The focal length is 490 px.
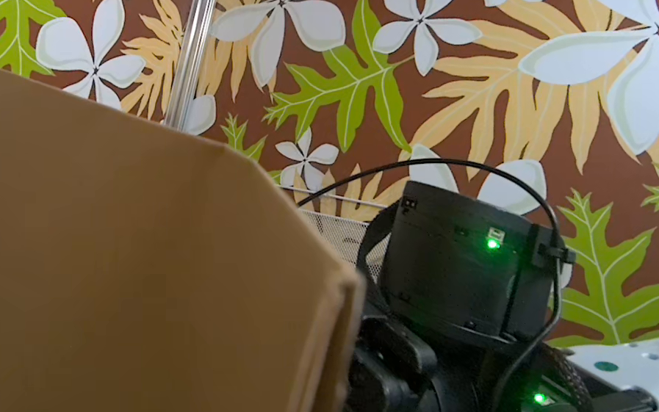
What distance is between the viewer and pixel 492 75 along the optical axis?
711 mm

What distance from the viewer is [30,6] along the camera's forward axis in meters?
0.493

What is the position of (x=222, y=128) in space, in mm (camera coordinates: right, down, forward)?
(-186, -124, 829)

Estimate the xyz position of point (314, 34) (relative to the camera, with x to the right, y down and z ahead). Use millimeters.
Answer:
(-27, -257, 780)

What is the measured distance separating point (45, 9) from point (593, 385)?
1.949ft

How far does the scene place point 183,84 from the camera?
2.716ft

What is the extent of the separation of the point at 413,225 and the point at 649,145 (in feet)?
1.730

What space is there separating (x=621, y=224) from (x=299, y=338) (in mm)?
687

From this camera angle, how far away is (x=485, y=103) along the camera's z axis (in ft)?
2.343

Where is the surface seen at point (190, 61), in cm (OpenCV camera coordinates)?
(-24.6, -23.9, 82.6)

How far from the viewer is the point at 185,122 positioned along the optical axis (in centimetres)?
85.0

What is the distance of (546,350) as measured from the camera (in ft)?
0.910

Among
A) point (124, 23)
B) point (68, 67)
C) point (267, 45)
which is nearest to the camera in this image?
point (68, 67)

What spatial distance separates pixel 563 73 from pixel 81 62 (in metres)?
0.624

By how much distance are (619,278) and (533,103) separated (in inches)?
8.28

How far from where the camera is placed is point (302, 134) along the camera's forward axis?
786 millimetres

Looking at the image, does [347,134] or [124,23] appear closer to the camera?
[124,23]

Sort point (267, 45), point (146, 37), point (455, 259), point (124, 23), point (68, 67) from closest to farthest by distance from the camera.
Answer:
point (455, 259), point (68, 67), point (124, 23), point (146, 37), point (267, 45)

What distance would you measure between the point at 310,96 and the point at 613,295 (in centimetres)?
43.7

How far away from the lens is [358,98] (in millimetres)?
761

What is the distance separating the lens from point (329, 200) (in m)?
0.772

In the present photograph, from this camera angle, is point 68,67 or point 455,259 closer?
point 455,259
